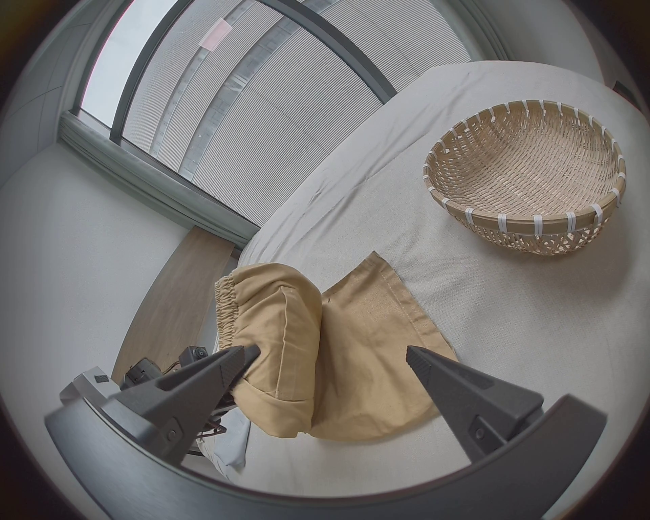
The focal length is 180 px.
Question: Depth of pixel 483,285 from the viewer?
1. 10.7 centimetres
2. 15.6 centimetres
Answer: 2

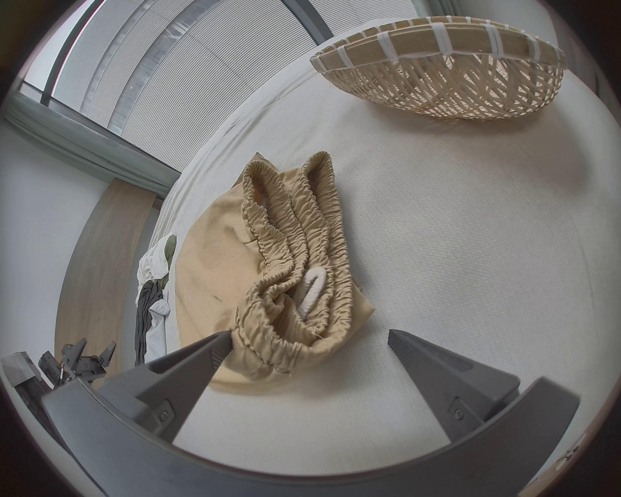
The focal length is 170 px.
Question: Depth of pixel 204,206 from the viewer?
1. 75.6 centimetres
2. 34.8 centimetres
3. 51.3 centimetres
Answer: 2

